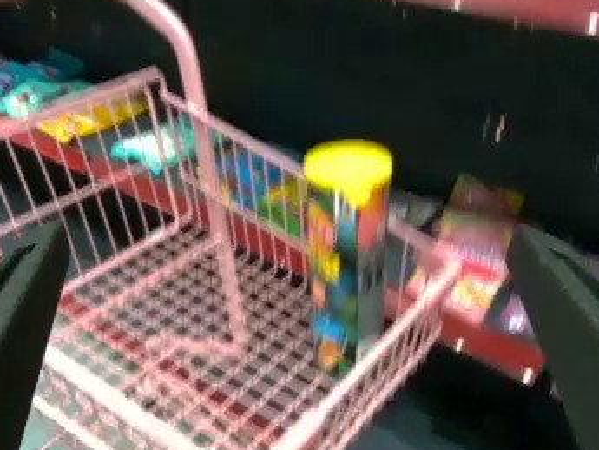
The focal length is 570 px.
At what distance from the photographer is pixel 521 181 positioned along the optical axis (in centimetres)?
94.2

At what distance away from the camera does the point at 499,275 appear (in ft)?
2.561

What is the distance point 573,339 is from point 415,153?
3.048 feet

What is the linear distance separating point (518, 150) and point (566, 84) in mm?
118

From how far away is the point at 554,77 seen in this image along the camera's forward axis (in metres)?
0.848

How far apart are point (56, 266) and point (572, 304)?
103 mm

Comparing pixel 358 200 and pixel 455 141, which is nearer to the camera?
pixel 358 200

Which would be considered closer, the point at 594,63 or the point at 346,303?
the point at 346,303

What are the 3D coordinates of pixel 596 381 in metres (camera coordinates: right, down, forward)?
(0.050, 0.027, 0.098)

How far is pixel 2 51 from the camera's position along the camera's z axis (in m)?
1.468

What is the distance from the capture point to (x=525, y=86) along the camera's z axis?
2.867ft

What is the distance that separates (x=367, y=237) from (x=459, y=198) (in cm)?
59.0

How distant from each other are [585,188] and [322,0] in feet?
1.687

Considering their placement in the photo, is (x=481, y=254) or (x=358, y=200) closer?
(x=358, y=200)

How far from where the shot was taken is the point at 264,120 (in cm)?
113.6

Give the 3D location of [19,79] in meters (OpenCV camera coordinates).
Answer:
(-0.628, -0.329, 1.237)

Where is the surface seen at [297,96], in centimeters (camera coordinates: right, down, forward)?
(-0.4, -23.9, 107.4)

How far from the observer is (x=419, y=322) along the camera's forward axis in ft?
1.574

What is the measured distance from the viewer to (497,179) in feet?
3.149

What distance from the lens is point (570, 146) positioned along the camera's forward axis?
882mm

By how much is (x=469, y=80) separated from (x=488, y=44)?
59 mm
